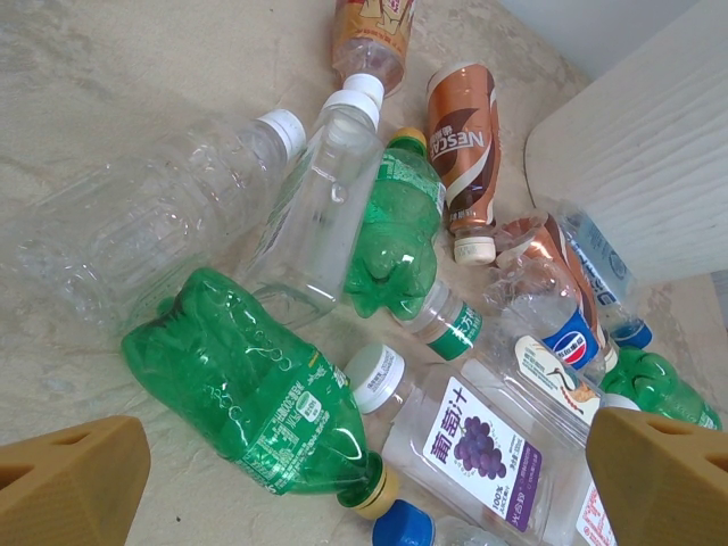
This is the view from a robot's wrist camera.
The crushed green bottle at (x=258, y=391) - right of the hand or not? No
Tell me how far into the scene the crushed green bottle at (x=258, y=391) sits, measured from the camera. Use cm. 21
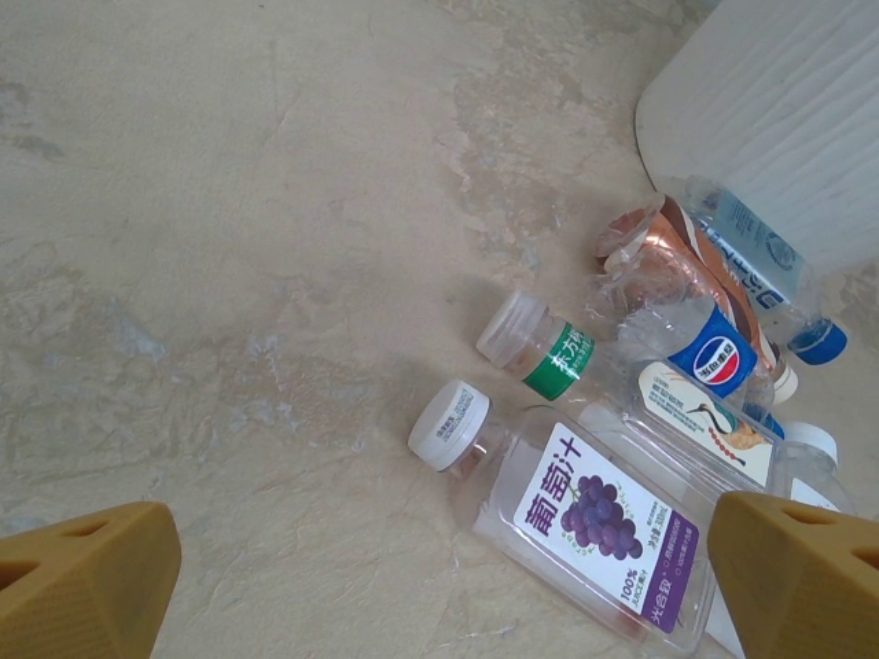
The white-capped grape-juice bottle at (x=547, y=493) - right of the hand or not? Yes
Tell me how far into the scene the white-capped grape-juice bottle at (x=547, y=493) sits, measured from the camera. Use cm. 23
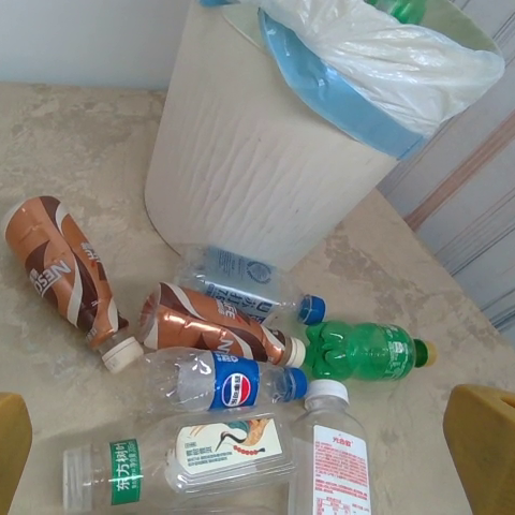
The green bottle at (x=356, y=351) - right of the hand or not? Yes
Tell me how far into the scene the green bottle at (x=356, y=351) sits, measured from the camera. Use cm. 41
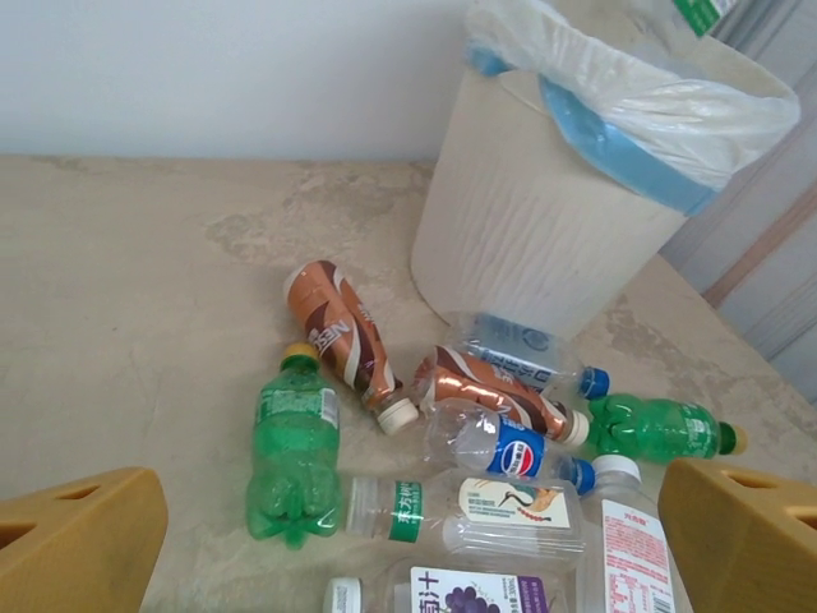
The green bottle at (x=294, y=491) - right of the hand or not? No
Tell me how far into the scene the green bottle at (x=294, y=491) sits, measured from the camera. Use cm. 31
